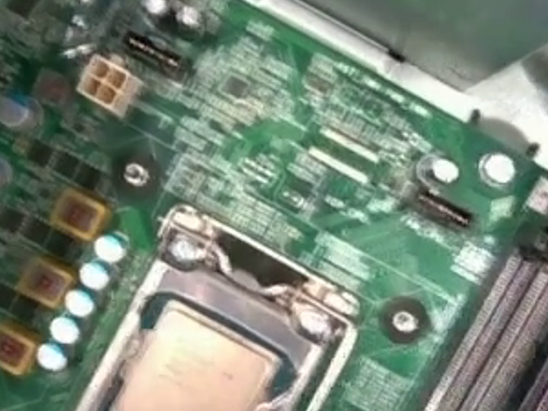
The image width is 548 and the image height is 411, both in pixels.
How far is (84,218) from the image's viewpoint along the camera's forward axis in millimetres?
171

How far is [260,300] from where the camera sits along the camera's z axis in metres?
0.174

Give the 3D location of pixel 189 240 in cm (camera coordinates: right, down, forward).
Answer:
(-2.1, 0.8, 17.5)

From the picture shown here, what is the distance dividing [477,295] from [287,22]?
3.26 inches

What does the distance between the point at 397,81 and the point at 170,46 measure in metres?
0.058

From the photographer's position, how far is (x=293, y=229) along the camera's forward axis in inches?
7.01

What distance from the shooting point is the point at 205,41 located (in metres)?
0.179

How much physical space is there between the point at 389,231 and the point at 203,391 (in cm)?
6.0

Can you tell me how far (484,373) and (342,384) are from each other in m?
0.035

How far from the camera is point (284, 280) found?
0.576 feet

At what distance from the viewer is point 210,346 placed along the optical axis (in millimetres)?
172

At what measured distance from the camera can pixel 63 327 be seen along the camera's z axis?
0.554 feet

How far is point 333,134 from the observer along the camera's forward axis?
7.06 inches

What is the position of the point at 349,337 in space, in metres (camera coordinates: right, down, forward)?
(0.019, 0.032, 0.177)

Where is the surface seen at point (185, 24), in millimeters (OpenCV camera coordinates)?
(-21, -42, 169)

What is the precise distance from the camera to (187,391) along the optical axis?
0.563 ft

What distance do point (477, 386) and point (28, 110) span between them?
0.127 m

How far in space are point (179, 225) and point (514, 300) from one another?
83 millimetres
